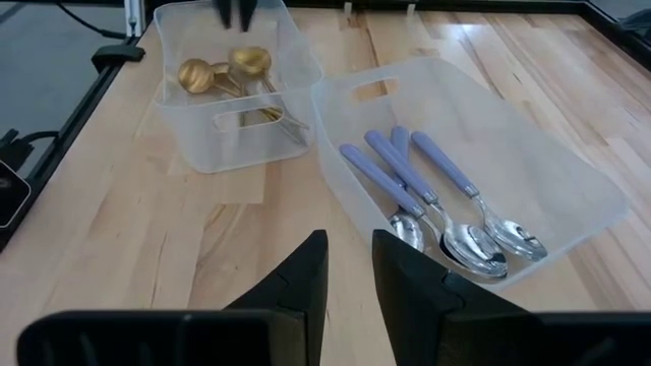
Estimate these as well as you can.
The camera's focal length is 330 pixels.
- Camera distance of the gold spoons at pixel (250, 61)? Tell me briefly.
- Depth: 40.8 centimetres.
- Camera distance of the violet spoons at pixel (427, 193)? Tell me briefly.
- Depth: 29.6 centimetres.
- Does the end effector need a leftward or rightward shift to align with the violet spoons at pixel (427, 193)? Tell me briefly.
- Right, judging by the image.
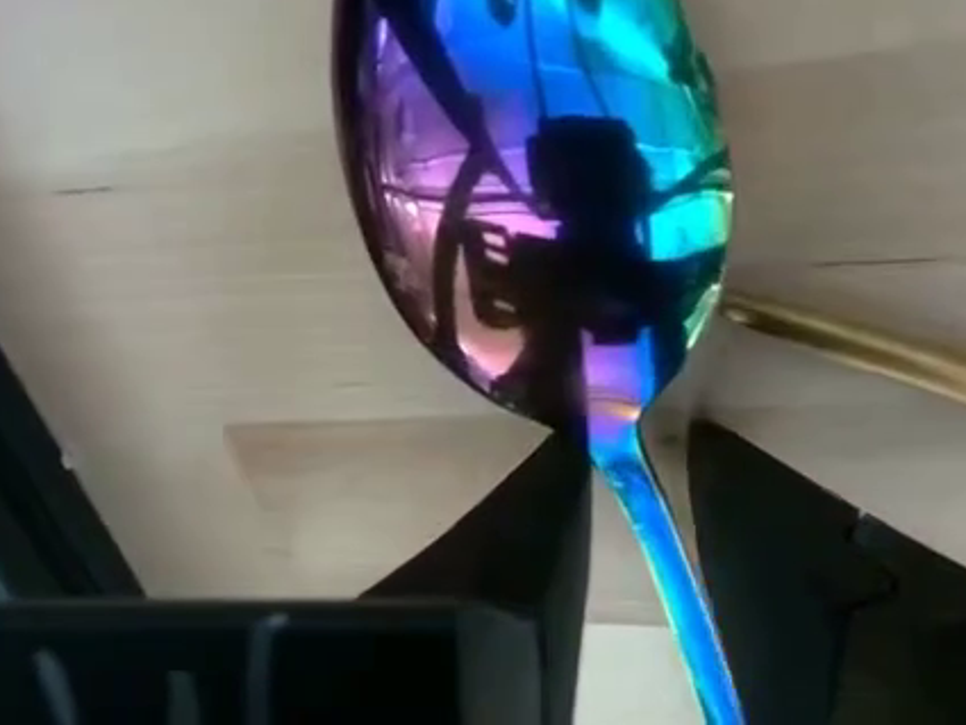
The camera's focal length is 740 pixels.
- Camera distance of the iridescent spoon at pixel (530, 157)? Tell me briefly.
- Depth: 7.9 centimetres.
- Does the end effector need a leftward or rightward shift to align with the iridescent spoon at pixel (530, 157)? Tell me briefly.
- Left, judging by the image.
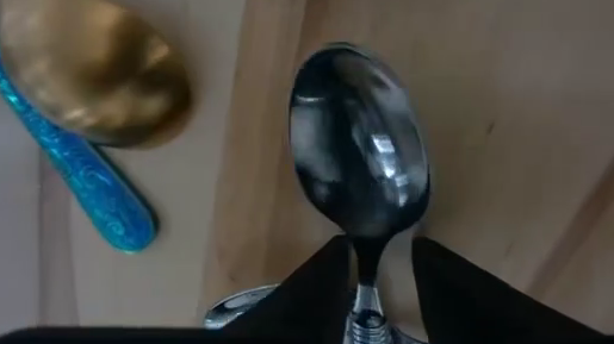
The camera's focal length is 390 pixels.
- Camera distance of the blue handle at pixel (78, 163)? Tell me briefly.
- Depth: 9.3 centimetres.
- Does the end effector need a leftward or rightward shift to align with the blue handle at pixel (78, 163)? Tell me briefly.
- Left, judging by the image.
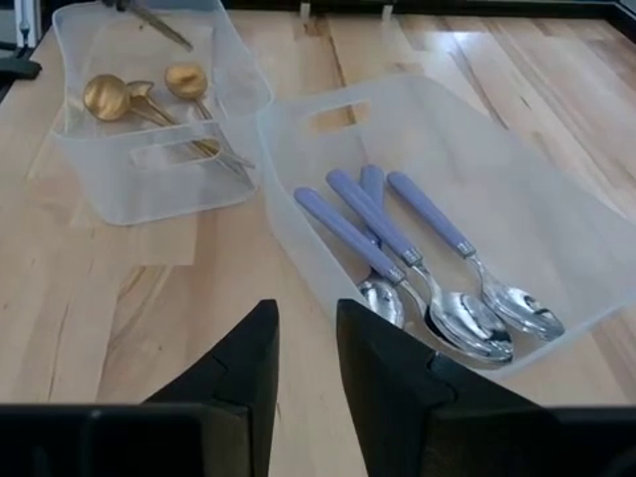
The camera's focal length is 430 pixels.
- Camera distance of the silver-spoon tray at pixel (594, 227)? Tell me briefly.
- Depth: 34.0 centimetres.
- Does the end effector need a leftward or rightward shift to align with the silver-spoon tray at pixel (594, 227)? Tell me briefly.
- Right, judging by the image.
